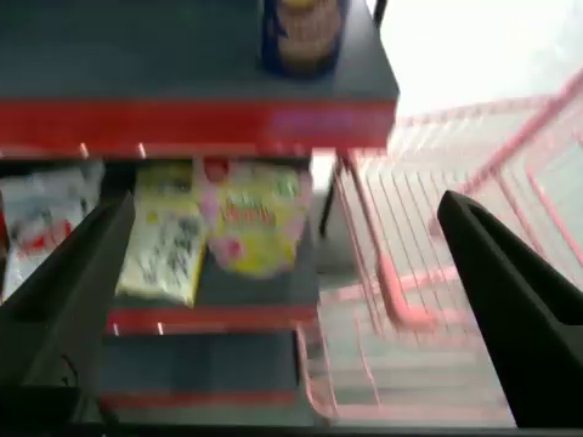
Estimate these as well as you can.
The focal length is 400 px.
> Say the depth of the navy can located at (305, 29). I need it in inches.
10.6 inches.
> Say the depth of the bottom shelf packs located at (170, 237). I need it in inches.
26.0 inches.
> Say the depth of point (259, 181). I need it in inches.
21.8 inches.
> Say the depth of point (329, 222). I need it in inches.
51.7 inches.
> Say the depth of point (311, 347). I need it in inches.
43.2 inches.
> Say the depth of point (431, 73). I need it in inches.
82.1 inches.
